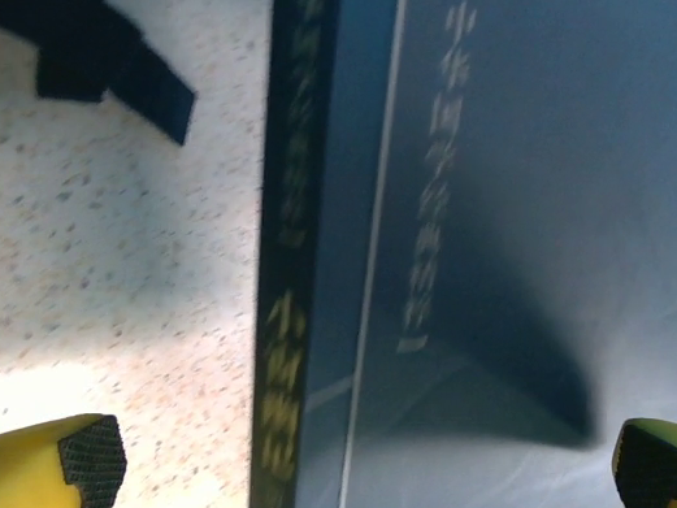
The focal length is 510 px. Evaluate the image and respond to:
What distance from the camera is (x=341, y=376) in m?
0.065

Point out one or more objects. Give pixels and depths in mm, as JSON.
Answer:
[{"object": "dark strap", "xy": [85, 37], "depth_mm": 165}]

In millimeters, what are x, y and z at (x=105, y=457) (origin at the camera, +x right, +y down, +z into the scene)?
(-41, 36, 91)

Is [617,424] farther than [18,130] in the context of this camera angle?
No

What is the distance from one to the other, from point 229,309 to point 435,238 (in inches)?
8.22

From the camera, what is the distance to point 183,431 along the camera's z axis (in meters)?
0.250

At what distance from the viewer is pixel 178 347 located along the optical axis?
0.238m

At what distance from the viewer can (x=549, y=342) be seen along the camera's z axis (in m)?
0.080

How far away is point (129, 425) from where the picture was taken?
224 millimetres

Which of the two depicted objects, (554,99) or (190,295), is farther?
(190,295)

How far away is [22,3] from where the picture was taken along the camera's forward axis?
15.5 cm

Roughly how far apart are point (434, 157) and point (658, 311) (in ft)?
0.189

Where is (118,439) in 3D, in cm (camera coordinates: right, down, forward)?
(-4.0, 3.4, 9.4)

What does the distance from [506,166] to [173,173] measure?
0.179 meters

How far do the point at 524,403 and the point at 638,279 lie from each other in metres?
0.029

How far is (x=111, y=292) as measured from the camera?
0.205 meters

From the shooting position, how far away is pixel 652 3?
0.226ft
